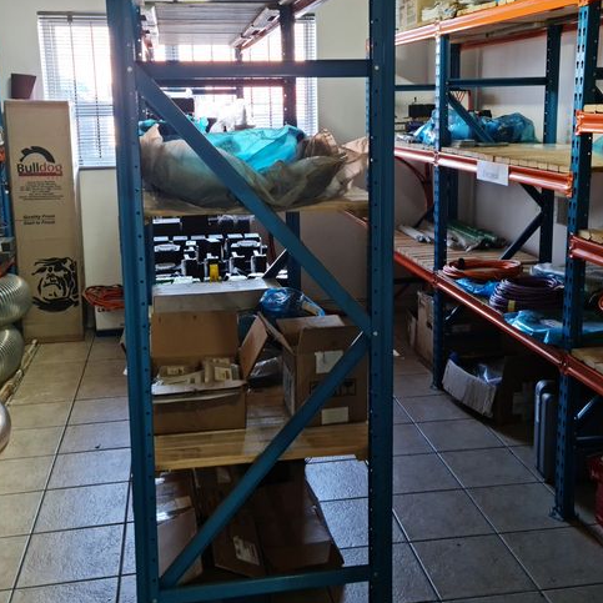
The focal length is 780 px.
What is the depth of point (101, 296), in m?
4.768
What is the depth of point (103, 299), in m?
4.768
